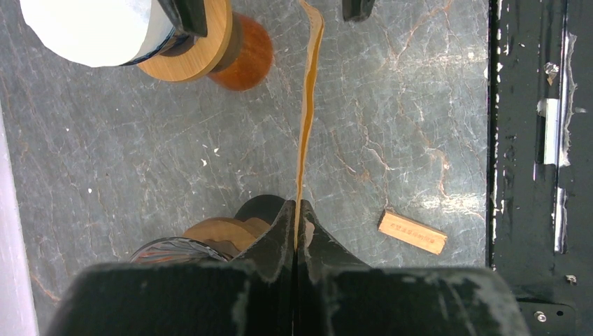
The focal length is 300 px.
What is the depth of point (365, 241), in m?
0.380
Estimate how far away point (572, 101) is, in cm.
31.1
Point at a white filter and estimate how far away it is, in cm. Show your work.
Pixel: (101, 33)
Endpoints: (36, 33), (169, 33)
Size in pixels = 169 - 36 = 133 px
Real size ~ 7.7 cm
Depth = focal length * real size / size in pixels = 300 * 7.7 / 133 = 17.4 cm
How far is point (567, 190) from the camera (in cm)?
32.1
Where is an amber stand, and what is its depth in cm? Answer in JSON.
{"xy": [243, 49], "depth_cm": 31.6}
